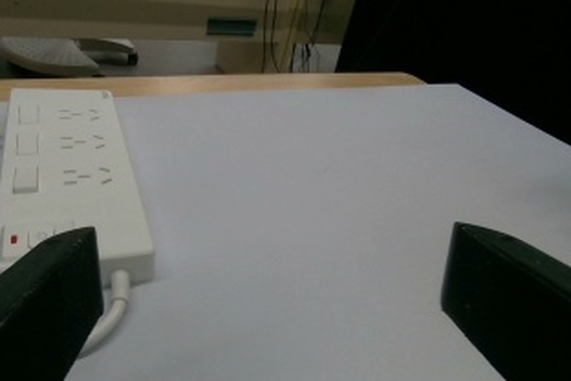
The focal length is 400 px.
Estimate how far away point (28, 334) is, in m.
0.069
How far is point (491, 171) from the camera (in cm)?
44.8
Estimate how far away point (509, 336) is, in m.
0.078
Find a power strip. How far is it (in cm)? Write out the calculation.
Pixel: (66, 185)
Edges: (0, 178), (138, 190)
Size in pixels = √((138 - 0)² + (190 - 178)²) = 139 px
Physical size ≈ 8.8 cm
Depth = focal length × physical size / size in pixels = 400 × 8.8 / 139 = 25.3 cm
